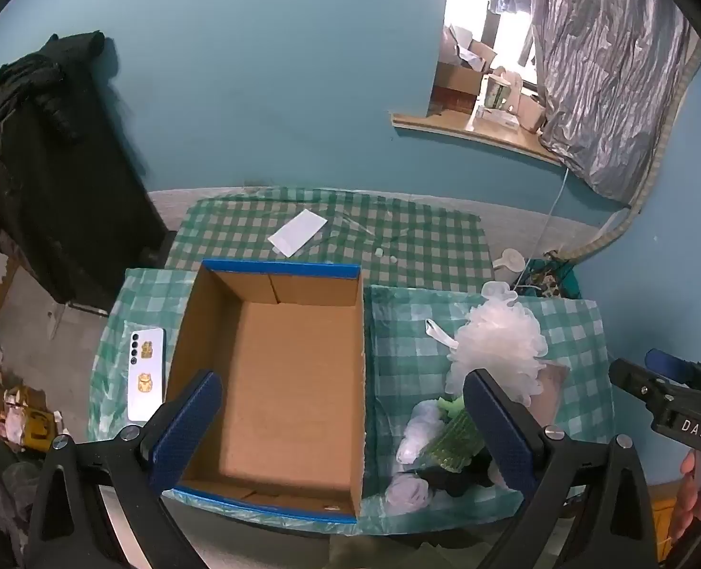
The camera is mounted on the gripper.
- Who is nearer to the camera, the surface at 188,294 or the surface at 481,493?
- It looks like the surface at 481,493 is nearer.
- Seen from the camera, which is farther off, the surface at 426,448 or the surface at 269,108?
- The surface at 269,108, I'd say.
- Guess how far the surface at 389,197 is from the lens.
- The depth is 1042 millimeters.
